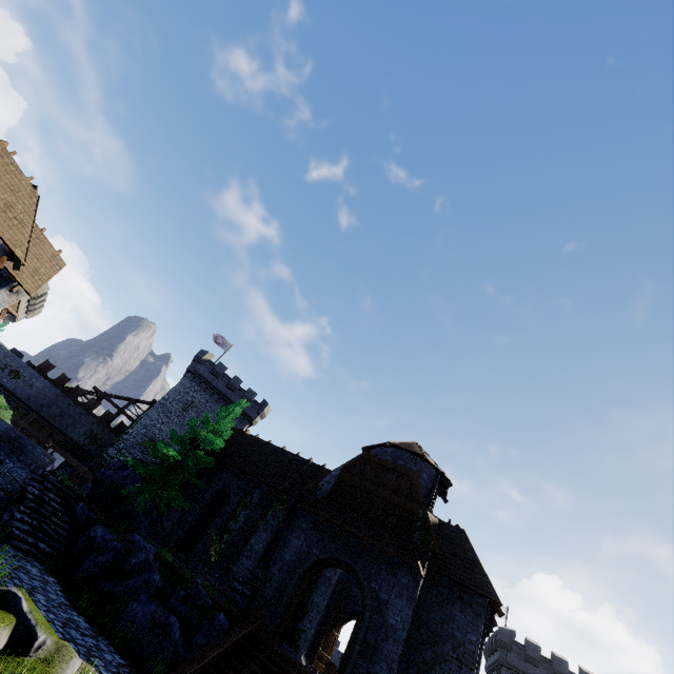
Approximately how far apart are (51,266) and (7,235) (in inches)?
225

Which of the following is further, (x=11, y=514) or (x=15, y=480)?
(x=15, y=480)

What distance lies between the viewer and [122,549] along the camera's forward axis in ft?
42.6

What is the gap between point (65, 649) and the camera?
632cm

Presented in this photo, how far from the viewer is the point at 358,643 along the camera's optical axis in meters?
12.8

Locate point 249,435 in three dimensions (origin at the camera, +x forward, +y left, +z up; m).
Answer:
(26.36, 6.88, -7.70)

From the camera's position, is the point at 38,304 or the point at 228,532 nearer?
the point at 228,532

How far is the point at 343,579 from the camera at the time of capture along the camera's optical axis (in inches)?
944

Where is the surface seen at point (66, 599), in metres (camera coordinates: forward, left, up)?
(10.30, 8.26, -8.03)

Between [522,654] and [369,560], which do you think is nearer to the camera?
[369,560]

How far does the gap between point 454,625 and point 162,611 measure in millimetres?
12640

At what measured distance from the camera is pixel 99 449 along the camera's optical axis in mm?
35719

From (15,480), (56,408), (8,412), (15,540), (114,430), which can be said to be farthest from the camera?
(114,430)

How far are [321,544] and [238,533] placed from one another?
21.3 ft

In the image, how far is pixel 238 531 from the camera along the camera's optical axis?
19672 mm

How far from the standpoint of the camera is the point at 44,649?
19.9 ft

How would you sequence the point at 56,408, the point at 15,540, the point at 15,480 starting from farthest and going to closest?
1. the point at 56,408
2. the point at 15,480
3. the point at 15,540

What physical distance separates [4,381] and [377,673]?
134 feet

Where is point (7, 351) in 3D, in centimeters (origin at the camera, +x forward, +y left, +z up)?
(3394, 3314, -143)

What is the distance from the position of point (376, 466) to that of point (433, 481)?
5524mm

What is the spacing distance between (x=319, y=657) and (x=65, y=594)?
17.2 metres

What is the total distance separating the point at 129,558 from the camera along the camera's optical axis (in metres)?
12.6

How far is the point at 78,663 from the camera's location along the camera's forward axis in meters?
6.52
